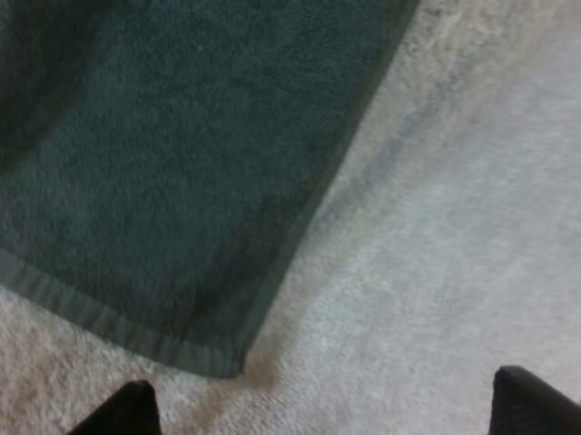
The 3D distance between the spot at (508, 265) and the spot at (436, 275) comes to 1.6 inches.
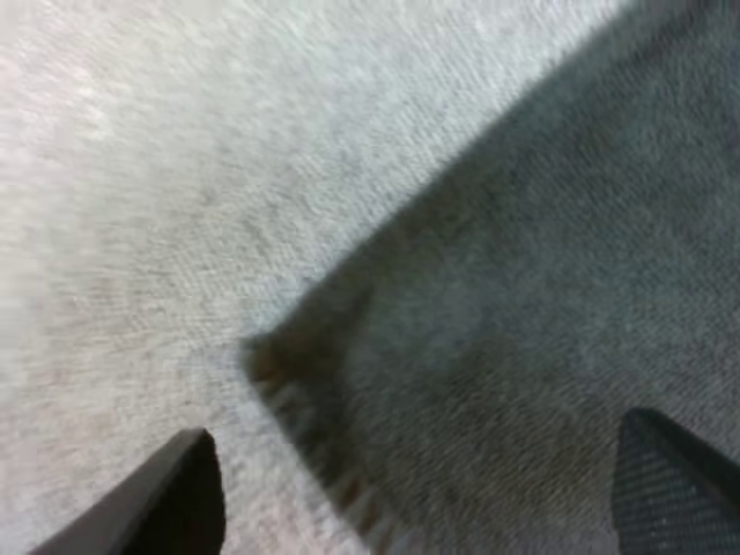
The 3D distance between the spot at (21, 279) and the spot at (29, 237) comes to 0.4 inches.
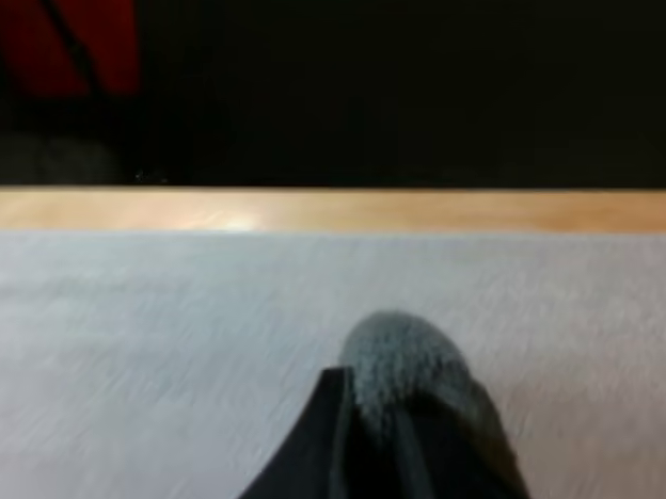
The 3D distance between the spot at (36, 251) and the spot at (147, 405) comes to 8.2 inches.
